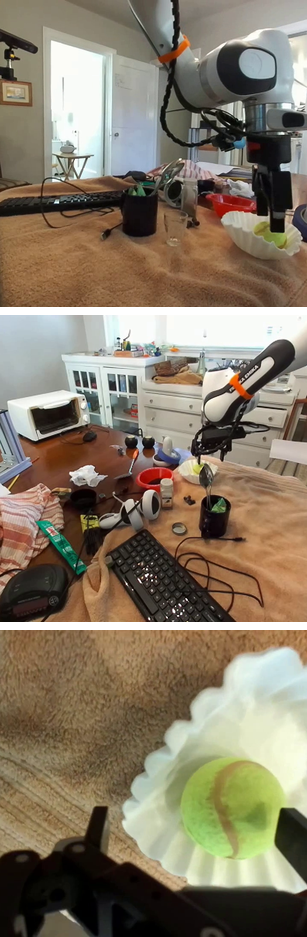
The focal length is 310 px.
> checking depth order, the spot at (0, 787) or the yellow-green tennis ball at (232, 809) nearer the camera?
the yellow-green tennis ball at (232, 809)
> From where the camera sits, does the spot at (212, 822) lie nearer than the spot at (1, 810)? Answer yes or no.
yes
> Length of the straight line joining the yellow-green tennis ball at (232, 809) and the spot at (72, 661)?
13.2 centimetres
